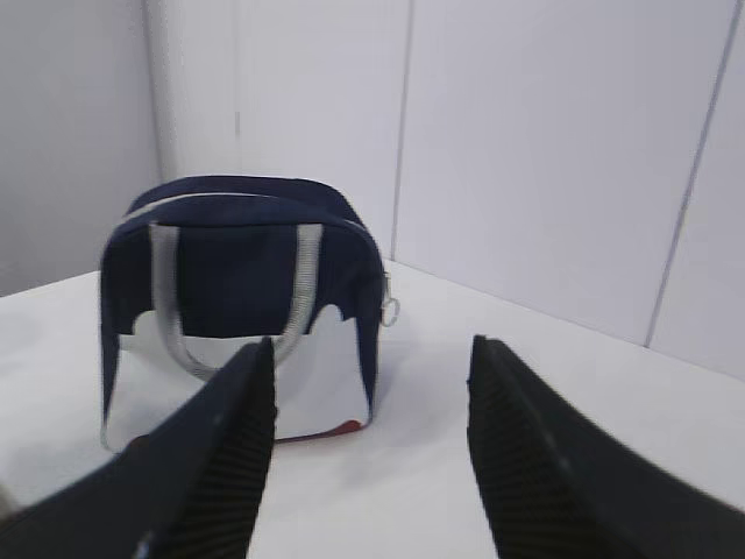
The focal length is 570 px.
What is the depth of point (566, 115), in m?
0.699
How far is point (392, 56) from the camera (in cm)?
85.3
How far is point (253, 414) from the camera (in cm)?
10.0
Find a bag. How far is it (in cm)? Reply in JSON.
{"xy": [218, 262], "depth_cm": 44.3}
